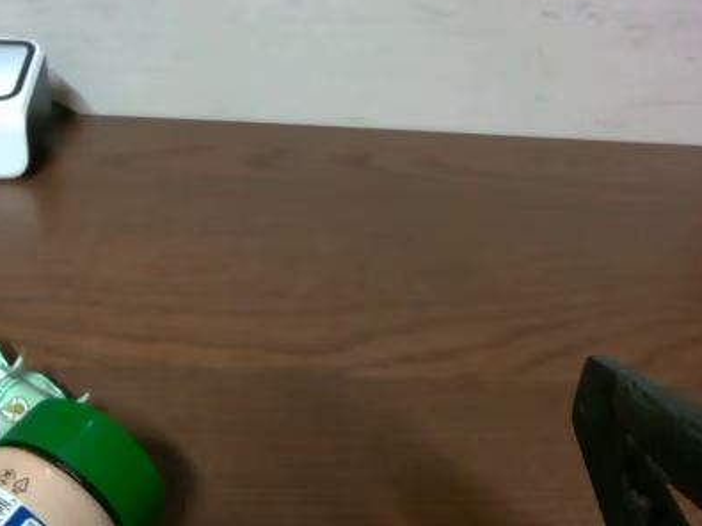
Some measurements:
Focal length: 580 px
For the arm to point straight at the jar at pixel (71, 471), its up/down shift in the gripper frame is 3.7 in down.
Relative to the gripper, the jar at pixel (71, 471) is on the left.
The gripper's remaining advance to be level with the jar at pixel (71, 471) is 2.7 in.
